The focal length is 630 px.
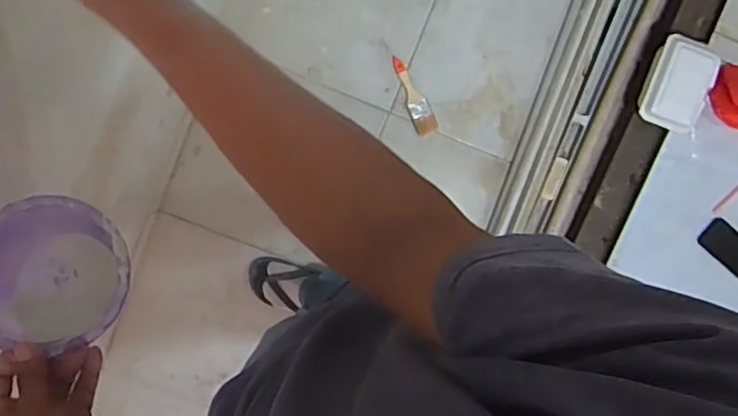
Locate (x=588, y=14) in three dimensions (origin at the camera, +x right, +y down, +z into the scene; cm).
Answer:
(48.2, -42.7, 140.5)

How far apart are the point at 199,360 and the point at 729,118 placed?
1328 mm

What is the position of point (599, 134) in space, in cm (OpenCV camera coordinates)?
(51.9, -16.6, 143.6)

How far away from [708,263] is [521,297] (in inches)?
54.26

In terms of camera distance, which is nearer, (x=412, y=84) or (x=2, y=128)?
(x=2, y=128)

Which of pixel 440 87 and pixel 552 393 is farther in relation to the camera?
pixel 440 87

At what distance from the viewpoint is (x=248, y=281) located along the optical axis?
4.735ft

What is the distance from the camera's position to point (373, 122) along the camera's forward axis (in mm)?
1437

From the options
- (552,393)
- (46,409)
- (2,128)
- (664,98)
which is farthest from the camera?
(664,98)

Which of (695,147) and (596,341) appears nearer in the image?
(596,341)

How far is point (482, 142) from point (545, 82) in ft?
0.630

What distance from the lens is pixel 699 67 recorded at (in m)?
1.342

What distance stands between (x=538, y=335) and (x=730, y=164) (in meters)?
1.432

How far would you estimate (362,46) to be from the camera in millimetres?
1426

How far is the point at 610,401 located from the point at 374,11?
1.289m

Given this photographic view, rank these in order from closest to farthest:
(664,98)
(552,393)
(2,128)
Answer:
(552,393) < (2,128) < (664,98)

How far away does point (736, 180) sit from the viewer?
1.497 meters

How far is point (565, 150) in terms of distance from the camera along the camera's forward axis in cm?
143.7

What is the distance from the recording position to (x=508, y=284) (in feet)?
1.030

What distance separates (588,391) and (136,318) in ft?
4.479

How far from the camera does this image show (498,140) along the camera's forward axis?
1.448 metres

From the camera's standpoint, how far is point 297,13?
1416 millimetres

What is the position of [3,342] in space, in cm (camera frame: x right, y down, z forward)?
(-29.1, 10.7, 48.9)
